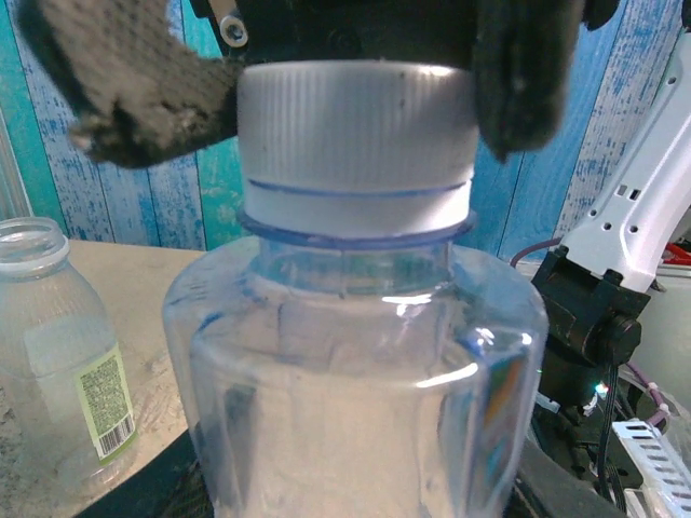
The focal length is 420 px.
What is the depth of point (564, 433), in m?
0.37
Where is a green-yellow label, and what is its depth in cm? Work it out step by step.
Position in the image: (102, 383)
Endpoints: (83, 411), (130, 400)
Apparent size = √((130 − 83)² + (411 − 400)²) = 48 px
Actual size ≈ 3.1 cm
Depth = focal length × actual size ÷ apparent size = 420 × 3.1 ÷ 48 = 27.1 cm
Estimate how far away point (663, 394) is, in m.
0.42
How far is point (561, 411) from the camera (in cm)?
38.4
